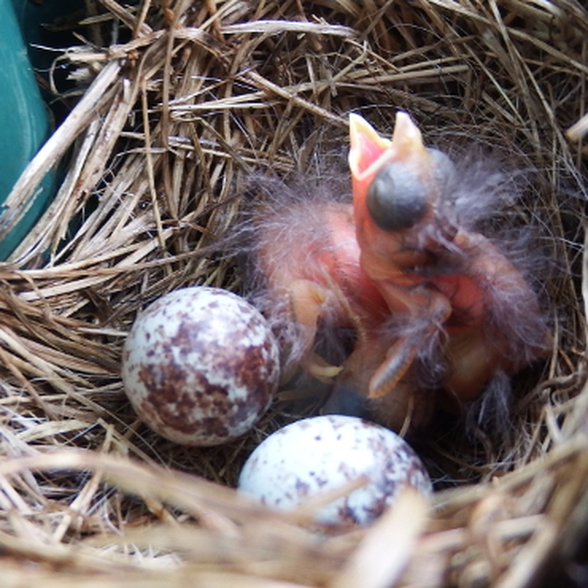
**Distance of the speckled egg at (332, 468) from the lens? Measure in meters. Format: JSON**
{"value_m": 0.125}

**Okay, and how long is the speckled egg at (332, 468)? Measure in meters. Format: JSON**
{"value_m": 0.019}

